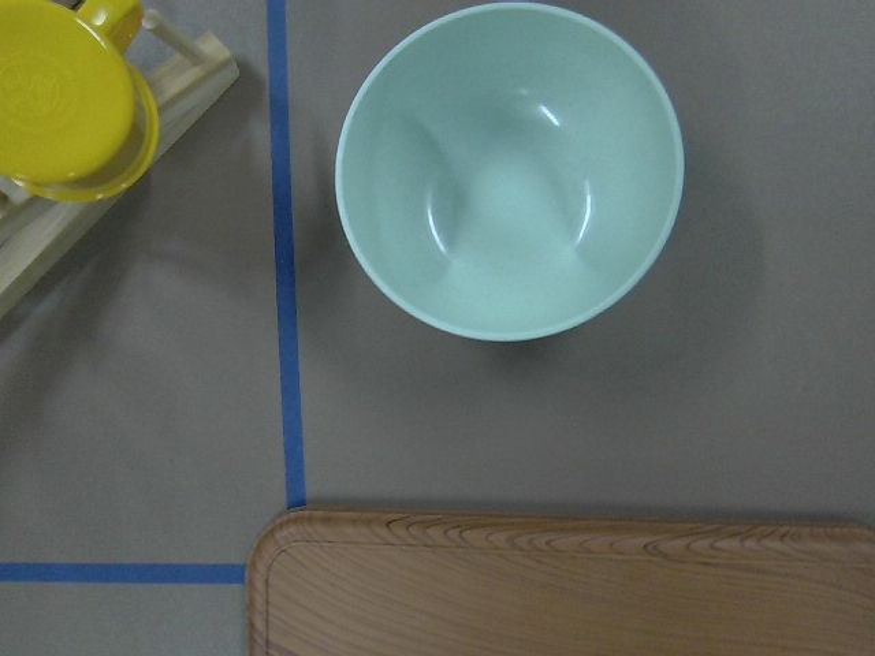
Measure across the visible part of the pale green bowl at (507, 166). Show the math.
True span ≈ 14.0 cm
Opposite edges: (334, 170), (684, 170)
Apparent span = 684 - 334 = 350 px
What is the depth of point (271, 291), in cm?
32.6
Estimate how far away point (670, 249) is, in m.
0.310
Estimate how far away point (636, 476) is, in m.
0.308
